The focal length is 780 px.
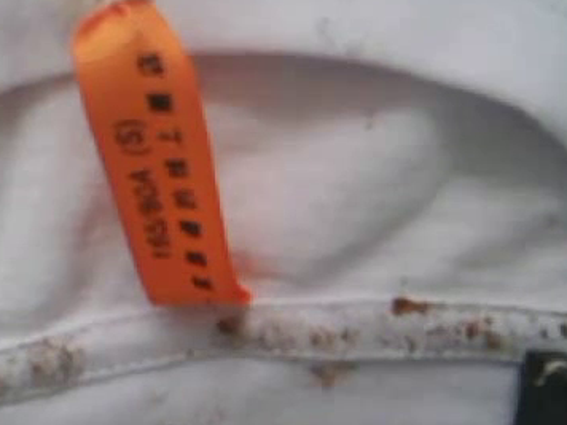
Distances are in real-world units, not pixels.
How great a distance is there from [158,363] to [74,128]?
1.59 inches

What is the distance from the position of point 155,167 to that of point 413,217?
4.4 cm

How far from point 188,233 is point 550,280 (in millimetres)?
60

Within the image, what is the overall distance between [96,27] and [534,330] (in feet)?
0.270

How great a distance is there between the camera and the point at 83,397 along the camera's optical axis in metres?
0.125

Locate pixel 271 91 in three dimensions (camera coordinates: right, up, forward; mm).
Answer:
(-2, 18, 115)

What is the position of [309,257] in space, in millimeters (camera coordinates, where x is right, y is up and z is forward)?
(4, -7, 120)

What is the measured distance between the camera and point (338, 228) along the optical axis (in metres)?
0.119

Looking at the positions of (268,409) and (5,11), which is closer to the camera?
(5,11)

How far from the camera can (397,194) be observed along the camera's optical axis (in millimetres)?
120

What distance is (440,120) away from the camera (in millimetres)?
118

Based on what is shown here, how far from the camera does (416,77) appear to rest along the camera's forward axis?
114 mm

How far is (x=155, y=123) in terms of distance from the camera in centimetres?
9.3

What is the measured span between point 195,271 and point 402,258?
0.034 meters

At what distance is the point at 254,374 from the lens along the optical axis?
12.7 centimetres

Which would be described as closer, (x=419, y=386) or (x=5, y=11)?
(x=5, y=11)

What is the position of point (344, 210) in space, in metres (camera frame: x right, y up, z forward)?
(0.009, 0.000, 0.119)

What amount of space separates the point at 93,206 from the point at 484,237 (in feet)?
0.197

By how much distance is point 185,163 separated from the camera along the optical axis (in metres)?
0.098

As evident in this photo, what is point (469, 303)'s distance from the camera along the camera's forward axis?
0.127 m
